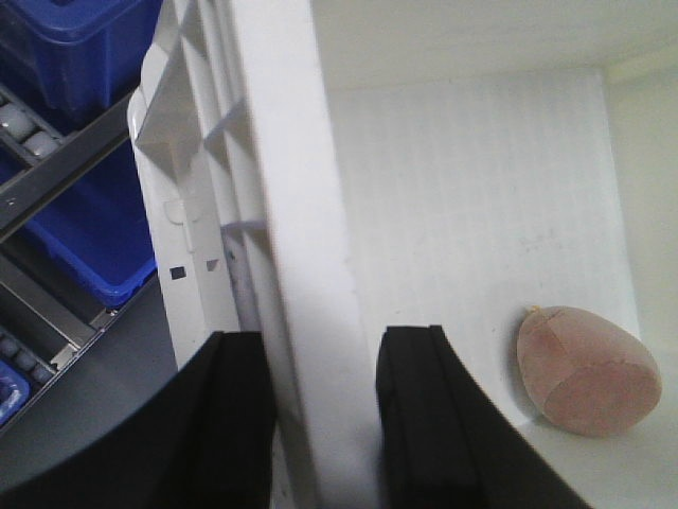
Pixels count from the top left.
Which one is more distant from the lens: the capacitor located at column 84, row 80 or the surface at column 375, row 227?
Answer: I don't see any capacitor in this image.
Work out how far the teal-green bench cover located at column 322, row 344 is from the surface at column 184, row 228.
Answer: I can't tell, because I don't see any teal-green bench cover.
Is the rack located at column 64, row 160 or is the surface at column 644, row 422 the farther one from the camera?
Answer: I'd go with the rack located at column 64, row 160.
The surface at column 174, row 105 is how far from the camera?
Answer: About 21.3 cm from the camera.
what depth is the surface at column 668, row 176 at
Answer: I'd say 38.4 cm.
